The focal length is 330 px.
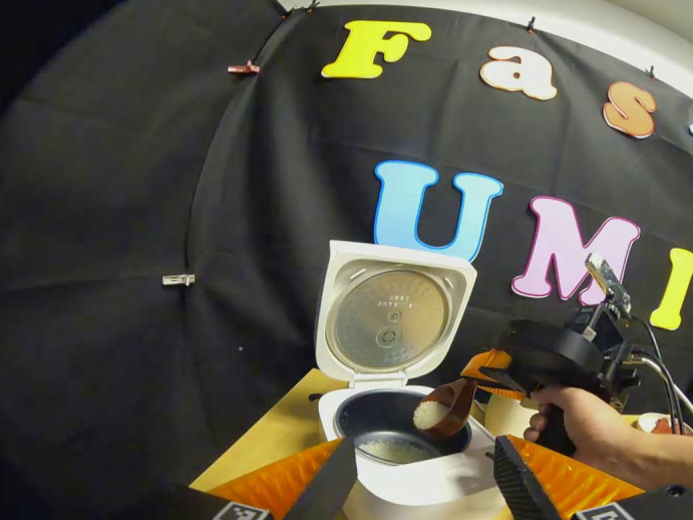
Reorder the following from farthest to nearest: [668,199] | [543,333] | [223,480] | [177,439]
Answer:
[177,439]
[668,199]
[223,480]
[543,333]

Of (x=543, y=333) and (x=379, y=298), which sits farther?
(x=379, y=298)

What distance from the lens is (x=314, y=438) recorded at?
0.52 m

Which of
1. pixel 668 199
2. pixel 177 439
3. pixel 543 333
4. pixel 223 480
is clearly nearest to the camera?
pixel 543 333

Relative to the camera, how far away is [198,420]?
86.8 cm

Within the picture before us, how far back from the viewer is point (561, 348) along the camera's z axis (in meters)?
0.19

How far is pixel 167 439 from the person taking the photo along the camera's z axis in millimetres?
724

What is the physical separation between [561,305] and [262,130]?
101.7cm

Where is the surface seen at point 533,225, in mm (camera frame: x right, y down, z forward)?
(464, -113, 712)

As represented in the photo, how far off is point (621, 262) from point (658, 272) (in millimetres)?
160

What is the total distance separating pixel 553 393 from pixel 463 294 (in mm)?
266

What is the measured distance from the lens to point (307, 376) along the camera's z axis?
79.9cm

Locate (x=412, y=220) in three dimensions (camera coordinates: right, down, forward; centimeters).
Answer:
(16.3, -11.5, 78.9)

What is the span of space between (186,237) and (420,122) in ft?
2.38

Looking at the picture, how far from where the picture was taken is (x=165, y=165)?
0.72 m

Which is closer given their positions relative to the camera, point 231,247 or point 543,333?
point 543,333

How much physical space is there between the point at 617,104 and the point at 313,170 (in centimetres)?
93.4

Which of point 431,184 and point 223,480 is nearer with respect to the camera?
point 223,480

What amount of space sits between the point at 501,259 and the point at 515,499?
29.28 inches

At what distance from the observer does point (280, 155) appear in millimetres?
858

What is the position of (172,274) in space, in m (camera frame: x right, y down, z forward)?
(-0.491, 0.029, 0.808)

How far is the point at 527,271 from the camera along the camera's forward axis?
719mm

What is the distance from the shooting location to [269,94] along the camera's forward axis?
2.816ft
